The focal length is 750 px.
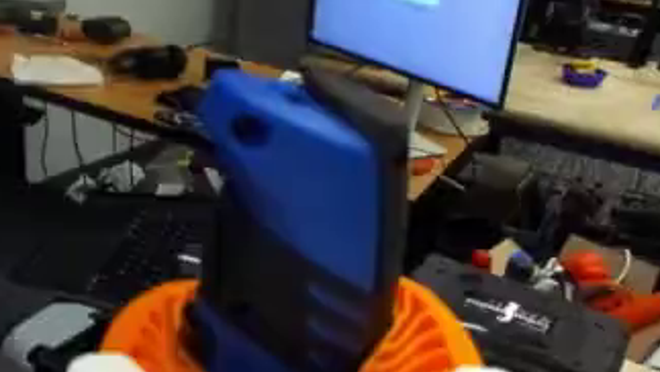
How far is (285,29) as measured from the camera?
11.172 feet

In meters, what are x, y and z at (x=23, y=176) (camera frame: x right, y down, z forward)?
(-0.906, -0.028, 2.149)

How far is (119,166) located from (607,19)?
140.60 inches

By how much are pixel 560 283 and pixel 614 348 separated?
0.996ft

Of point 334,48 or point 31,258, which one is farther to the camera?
point 334,48

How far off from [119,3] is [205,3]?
601 millimetres

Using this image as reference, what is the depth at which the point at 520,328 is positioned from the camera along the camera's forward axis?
0.747 m

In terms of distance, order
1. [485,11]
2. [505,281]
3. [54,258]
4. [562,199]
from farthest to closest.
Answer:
[562,199]
[485,11]
[54,258]
[505,281]

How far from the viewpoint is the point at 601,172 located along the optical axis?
3265mm

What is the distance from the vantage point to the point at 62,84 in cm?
179.2

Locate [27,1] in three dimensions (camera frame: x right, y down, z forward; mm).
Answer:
(-976, -597, 2382)

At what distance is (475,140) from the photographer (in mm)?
1854

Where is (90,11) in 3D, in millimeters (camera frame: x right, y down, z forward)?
(-934, -681, 2900)

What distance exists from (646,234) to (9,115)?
2175 millimetres

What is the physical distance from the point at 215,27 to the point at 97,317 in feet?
10.963

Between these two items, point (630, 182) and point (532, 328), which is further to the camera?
point (630, 182)

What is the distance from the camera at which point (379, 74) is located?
218.8cm

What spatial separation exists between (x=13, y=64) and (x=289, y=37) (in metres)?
1.670

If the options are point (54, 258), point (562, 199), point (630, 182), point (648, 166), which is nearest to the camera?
point (54, 258)

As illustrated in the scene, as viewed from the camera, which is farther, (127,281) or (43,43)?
(43,43)

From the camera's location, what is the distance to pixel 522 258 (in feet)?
3.593

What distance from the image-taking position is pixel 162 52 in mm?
1944

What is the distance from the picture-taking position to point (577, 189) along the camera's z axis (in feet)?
9.651
